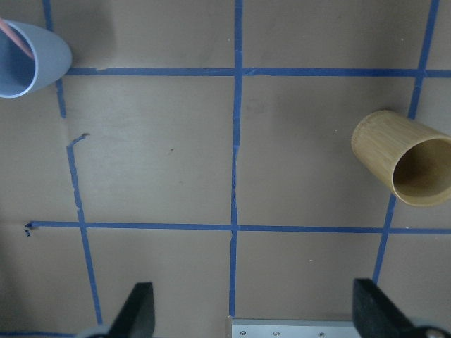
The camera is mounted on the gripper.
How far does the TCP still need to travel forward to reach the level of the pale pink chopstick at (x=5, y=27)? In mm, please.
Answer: 200 millimetres.
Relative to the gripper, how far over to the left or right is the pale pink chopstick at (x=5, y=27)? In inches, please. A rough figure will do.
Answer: 10 inches left.
